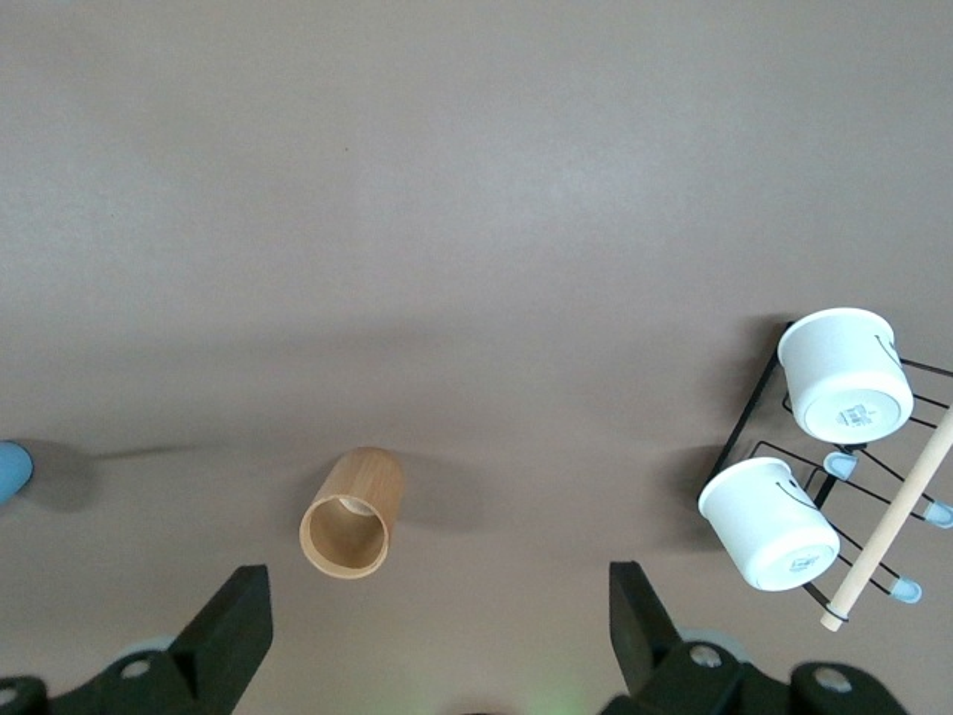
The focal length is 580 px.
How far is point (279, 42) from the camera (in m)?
0.538
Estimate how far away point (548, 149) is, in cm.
56.3
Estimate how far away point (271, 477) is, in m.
0.631
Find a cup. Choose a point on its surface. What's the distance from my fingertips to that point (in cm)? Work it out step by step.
Where the fingertips would meet: at (442, 569), depth ≈ 16.4 cm
Cup: at (14, 468), depth ≈ 58.6 cm
Forward = object depth - fingertip depth = 58.6 - 16.4 = 42.2 cm
Right of the fingertips ≈ -46.8 cm
Down from the fingertips ≈ 5.2 cm
Total distance = √(forward² + right² + down²) = √(42.2² + (-46.8)² + 5.2²) = 63.2 cm
